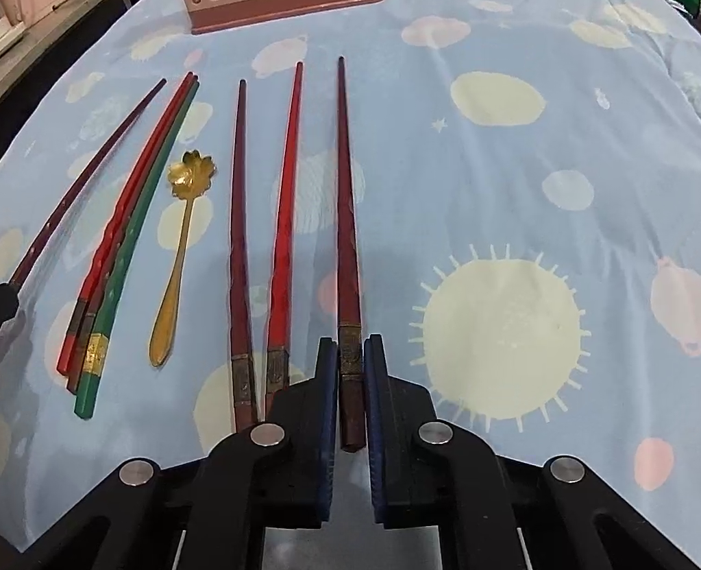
Is the spot at 149,105 further back in the scene than the spot at 238,176?
Answer: Yes.
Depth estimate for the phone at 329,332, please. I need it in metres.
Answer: The camera can't see the phone from here.
At which pixel can you see the blue tablecloth, and how far away, in metres?
Answer: 588,114, 0.192 meters
Is a brown-red chopstick in the frame?
Answer: Yes.
